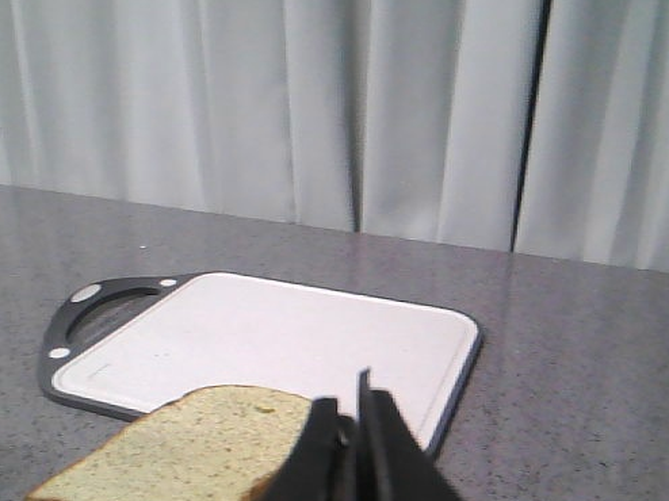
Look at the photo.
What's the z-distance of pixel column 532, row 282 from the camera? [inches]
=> 27.6
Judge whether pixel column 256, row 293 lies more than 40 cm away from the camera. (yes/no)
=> Yes
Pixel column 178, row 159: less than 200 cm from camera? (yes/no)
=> Yes
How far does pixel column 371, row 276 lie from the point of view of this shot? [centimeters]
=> 71.9
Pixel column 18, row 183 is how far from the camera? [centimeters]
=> 103.6
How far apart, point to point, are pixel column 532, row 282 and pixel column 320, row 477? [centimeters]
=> 65.2
